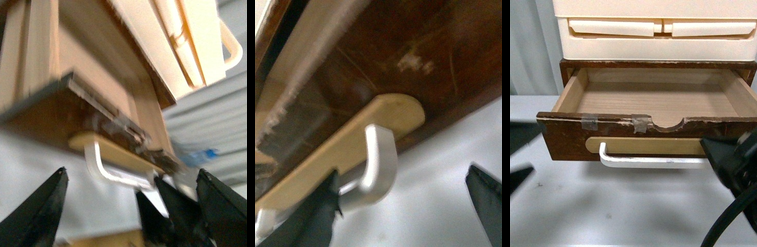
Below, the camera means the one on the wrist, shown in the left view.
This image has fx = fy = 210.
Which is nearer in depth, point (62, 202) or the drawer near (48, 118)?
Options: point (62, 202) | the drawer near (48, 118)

point (62, 202)

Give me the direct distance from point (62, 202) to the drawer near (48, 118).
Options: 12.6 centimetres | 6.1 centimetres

6.1 centimetres

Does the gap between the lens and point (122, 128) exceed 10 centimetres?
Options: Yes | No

Yes

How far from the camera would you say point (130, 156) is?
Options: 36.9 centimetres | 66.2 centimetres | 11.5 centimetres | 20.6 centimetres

20.6 centimetres

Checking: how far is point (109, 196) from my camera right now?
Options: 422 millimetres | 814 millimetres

422 millimetres

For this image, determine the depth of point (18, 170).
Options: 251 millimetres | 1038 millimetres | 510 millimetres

251 millimetres

